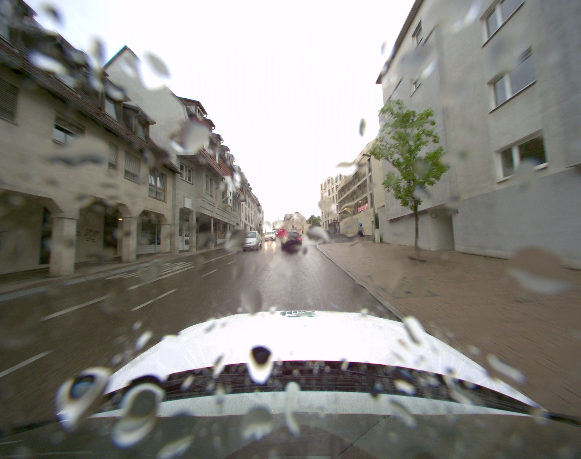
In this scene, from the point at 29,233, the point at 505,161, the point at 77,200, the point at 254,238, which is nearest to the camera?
the point at 505,161

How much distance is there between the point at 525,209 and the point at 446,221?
5274 millimetres

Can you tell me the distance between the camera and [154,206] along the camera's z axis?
14.1 metres

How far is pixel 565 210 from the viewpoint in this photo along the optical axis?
6.16 m

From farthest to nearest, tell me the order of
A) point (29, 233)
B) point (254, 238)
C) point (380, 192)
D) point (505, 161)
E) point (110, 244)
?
point (380, 192), point (254, 238), point (110, 244), point (29, 233), point (505, 161)

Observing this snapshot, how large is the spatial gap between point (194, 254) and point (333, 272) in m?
12.4

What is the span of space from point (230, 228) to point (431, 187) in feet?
92.4

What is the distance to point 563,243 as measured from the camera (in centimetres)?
625

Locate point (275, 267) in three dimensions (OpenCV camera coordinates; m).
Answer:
(-0.77, 1.57, 8.72)

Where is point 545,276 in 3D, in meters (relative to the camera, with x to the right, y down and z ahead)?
(6.22, 1.19, 5.39)

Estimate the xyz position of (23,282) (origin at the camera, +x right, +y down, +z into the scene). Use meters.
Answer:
(-9.39, 1.84, 7.52)

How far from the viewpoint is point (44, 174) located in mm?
7825

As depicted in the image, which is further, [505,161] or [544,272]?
[505,161]

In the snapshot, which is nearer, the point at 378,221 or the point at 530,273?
the point at 530,273

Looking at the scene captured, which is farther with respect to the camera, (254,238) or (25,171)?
(254,238)

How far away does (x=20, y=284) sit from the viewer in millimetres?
7112

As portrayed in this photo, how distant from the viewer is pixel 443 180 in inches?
422

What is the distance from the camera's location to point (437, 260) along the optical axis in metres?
8.36

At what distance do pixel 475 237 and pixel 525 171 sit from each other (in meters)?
3.09

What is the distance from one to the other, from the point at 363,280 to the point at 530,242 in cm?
590

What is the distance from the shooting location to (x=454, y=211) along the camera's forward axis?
1045 cm

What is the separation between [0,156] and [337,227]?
4455 cm

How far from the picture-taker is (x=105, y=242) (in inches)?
544
